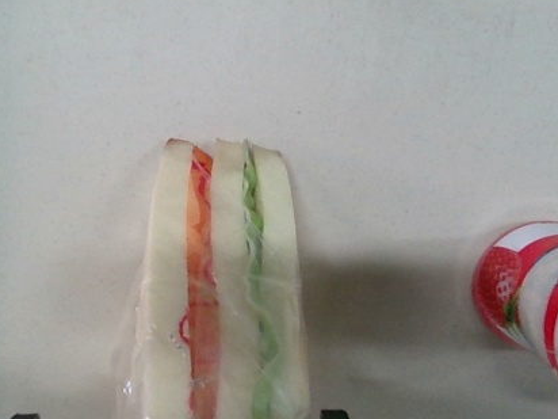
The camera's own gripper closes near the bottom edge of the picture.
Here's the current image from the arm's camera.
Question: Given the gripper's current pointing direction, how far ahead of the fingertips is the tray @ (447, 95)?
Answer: 4.1 cm ahead.

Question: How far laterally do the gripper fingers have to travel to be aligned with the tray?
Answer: It comes to 9.6 cm to the right.

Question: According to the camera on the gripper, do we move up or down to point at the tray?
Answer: Up, as the camera sees it.

